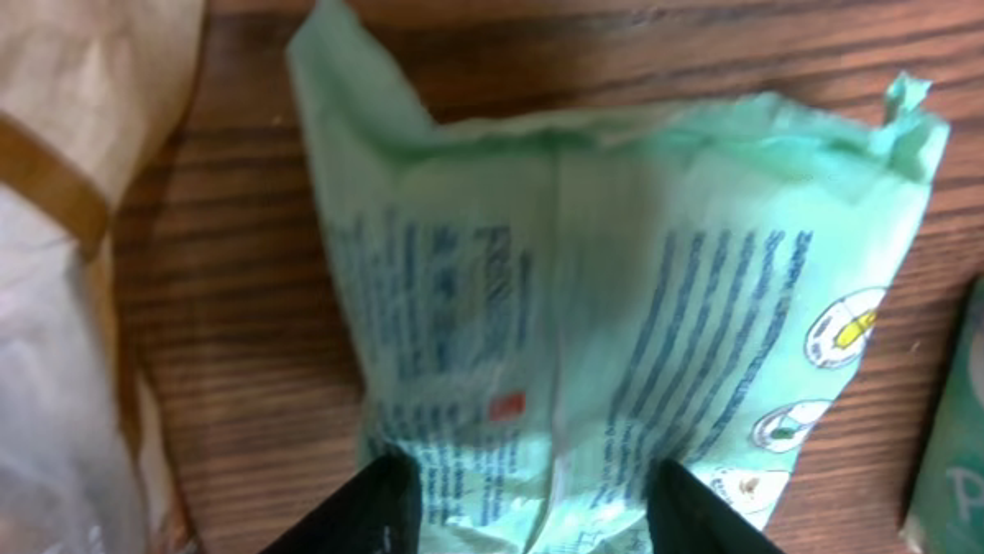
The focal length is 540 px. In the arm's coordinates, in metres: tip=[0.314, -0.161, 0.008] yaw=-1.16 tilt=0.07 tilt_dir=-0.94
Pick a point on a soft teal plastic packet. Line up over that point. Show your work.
Soft teal plastic packet: pixel (615, 268)
Where the gripper would land: (521, 486)
Offset right in the picture ≈ 0.012 m
Offset up in the picture ≈ 0.044 m
Picture right, in the arm's axes = (cos(yaw), sin(yaw)) = (cos(-1.16), sin(-1.16)) = (0.399, -0.917)
Picture up, in the arm's axes = (-sin(yaw), cos(yaw)) = (0.917, 0.399)
Move = offset right × picture right + offset up × picture up = 0.012 × (0.399, -0.917) + 0.044 × (0.917, 0.399) = (0.045, 0.007) m
New position = tip + move = (0.314, -0.161) + (0.045, 0.007) = (0.359, -0.154) m
Distance to move = √(0.045² + 0.007²) = 0.046 m
Lined up before the move (within 0.02 m)? 0.046 ≥ 0.02, so no
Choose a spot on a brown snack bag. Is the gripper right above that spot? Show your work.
Brown snack bag: pixel (96, 55)
Where the gripper would land: (521, 486)
Offset right in the picture ≈ -0.058 m
Offset up in the picture ≈ 0.070 m
Picture right, in the arm's axes = (cos(yaw), sin(yaw)) = (cos(-1.16), sin(-1.16)) = (0.399, -0.917)
Picture up, in the arm's axes = (-sin(yaw), cos(yaw)) = (0.917, 0.399)
Move = offset right × picture right + offset up × picture up = -0.058 × (0.399, -0.917) + 0.070 × (0.917, 0.399) = (0.041, 0.081) m
New position = tip + move = (0.314, -0.161) + (0.041, 0.081) = (0.355, -0.080) m
Distance to move = √(0.041² + 0.081²) = 0.091 m
Lined up (within 0.02 m)? 0.091 ≥ 0.02, so no
